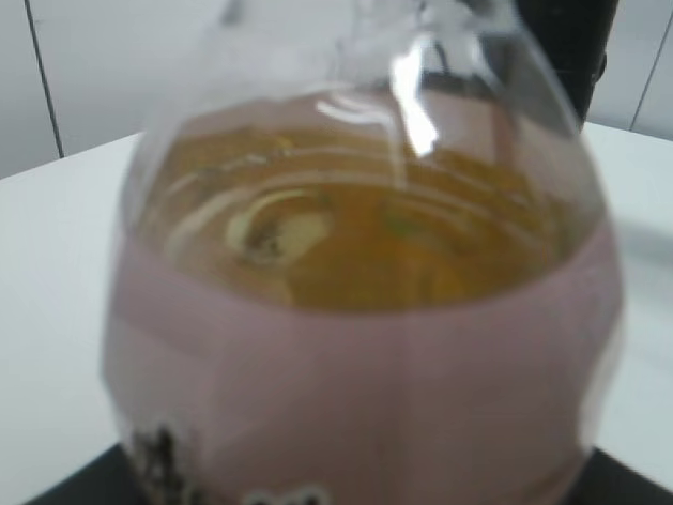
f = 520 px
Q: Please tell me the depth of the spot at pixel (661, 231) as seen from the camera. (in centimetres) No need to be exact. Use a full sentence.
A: The spot at pixel (661, 231) has a depth from the camera of 33 centimetres.
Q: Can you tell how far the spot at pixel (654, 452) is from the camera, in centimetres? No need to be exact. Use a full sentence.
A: In this image, the depth of the spot at pixel (654, 452) is roughly 19 centimetres.
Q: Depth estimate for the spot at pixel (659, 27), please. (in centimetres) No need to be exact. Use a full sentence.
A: The spot at pixel (659, 27) has a depth from the camera of 46 centimetres.
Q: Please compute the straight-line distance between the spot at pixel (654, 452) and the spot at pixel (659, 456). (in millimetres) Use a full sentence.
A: Measured point to point, the spot at pixel (654, 452) and the spot at pixel (659, 456) are 2 millimetres apart.
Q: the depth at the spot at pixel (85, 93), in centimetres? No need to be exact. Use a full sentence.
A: The spot at pixel (85, 93) has a depth from the camera of 43 centimetres.
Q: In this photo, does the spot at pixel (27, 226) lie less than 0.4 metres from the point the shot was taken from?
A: yes
